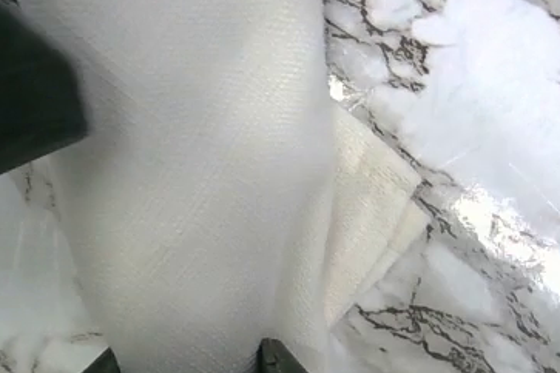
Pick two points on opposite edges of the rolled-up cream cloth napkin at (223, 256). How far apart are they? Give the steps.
True size ≈ 8.2 cm
Opposite edges: (82, 281), (421, 222)
Size in pixels = √((421 − 82)² + (281 − 222)²) = 344 px
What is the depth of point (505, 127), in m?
0.140
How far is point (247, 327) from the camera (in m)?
0.134
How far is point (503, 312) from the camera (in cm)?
14.8
